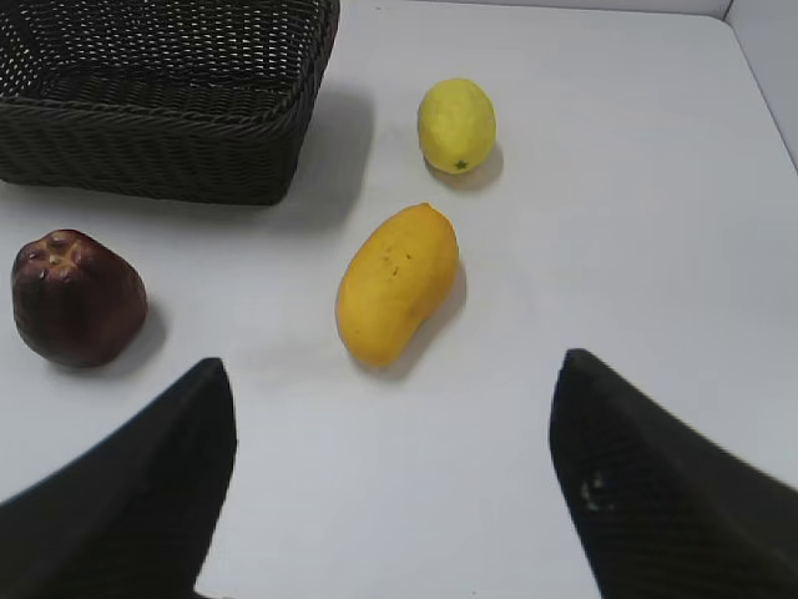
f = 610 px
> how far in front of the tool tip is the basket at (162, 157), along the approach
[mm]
309 mm
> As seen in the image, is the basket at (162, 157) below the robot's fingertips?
no
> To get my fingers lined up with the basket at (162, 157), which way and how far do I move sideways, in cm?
left: 14.9 cm
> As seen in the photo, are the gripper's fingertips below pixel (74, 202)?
yes
